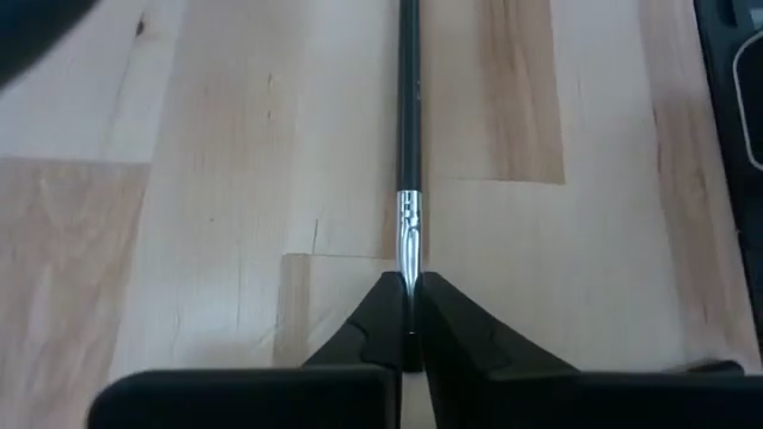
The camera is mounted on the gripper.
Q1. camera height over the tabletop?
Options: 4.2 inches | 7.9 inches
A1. 4.2 inches

